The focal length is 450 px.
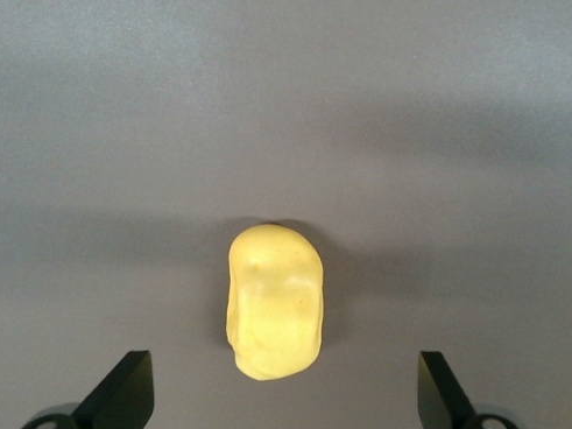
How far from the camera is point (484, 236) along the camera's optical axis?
0.874ft

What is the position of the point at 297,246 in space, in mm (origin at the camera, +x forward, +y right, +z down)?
(252, 7, 18)

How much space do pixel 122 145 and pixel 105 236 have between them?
2.29 inches

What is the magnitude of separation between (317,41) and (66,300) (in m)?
0.22

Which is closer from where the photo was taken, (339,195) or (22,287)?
(339,195)

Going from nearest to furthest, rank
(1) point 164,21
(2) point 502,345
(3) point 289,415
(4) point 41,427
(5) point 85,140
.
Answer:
1. (4) point 41,427
2. (1) point 164,21
3. (5) point 85,140
4. (2) point 502,345
5. (3) point 289,415

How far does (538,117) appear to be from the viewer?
0.802 feet

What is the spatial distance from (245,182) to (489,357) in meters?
0.20

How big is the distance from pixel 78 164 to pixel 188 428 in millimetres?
192

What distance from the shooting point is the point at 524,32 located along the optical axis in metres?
0.23

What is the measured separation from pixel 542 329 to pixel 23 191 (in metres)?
0.33

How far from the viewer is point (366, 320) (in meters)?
0.29

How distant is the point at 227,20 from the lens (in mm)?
242

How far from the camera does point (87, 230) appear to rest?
28.2 cm

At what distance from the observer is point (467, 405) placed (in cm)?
11.5

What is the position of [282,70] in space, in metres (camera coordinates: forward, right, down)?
(0.247, -0.002, -0.079)

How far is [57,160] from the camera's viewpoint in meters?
0.27

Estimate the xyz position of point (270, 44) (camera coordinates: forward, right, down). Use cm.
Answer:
(24.4, -0.8, -9.2)

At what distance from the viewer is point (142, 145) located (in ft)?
0.87

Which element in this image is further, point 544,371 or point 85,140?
point 544,371

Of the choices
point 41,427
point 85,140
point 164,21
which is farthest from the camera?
point 85,140

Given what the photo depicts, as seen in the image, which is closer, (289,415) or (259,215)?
(259,215)

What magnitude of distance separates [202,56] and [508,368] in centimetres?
27.4
